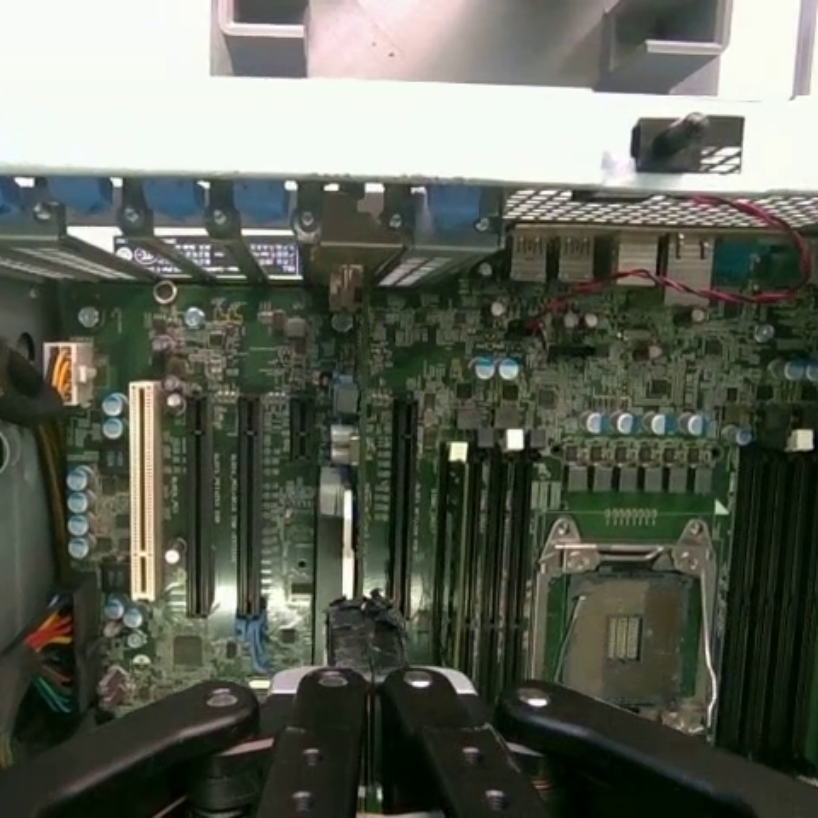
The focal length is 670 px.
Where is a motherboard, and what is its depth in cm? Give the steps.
Pixel: (501, 452)
Opposite edges: (68, 473), (739, 486)
Apparent size = sqrt((739 - 68)^2 + (486 - 473)^2) = 671 px
Real size: about 27.2 cm
Distance = focal length * real size / apparent size = 670 * 27.2 / 671 = 27.2 cm
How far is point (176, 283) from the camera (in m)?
0.261
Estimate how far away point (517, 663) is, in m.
0.279
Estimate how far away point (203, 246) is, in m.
0.177
